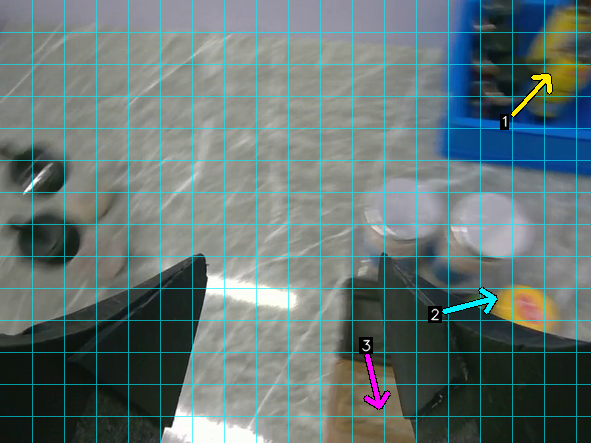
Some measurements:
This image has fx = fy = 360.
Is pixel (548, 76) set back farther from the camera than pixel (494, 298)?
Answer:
Yes
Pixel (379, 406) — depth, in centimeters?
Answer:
38.7
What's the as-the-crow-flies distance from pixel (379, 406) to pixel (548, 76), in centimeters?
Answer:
41.4
